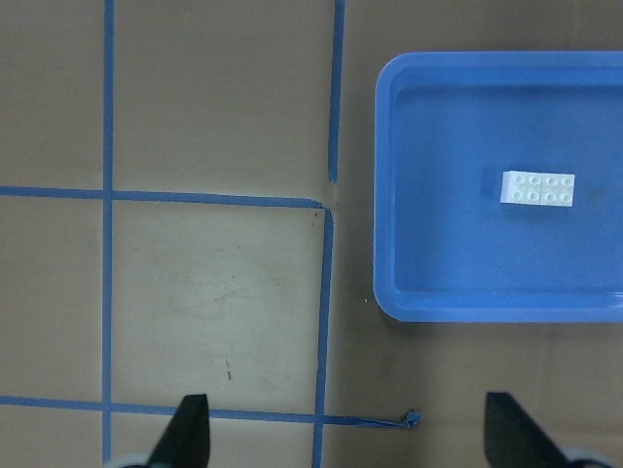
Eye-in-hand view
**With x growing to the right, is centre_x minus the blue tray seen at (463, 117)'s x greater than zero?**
No

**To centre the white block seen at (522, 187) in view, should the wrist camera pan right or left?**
Right

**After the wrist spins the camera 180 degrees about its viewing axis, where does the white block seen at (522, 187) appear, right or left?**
Left

